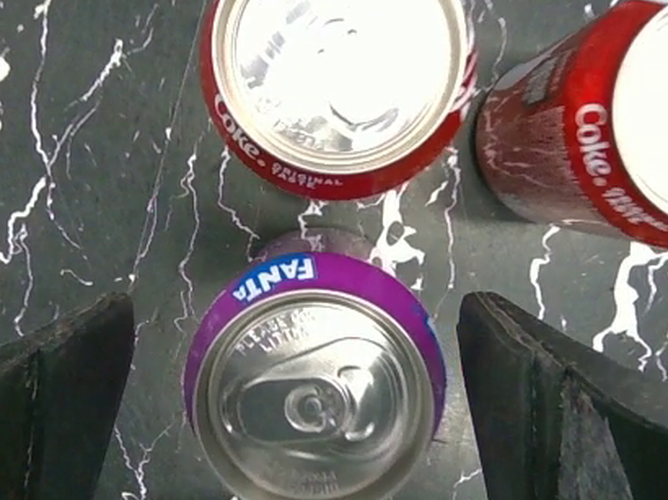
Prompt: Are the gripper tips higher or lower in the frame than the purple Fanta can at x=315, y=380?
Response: higher

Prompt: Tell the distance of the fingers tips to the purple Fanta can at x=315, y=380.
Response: ~1.8 cm

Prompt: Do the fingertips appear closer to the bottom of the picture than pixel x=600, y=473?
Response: no

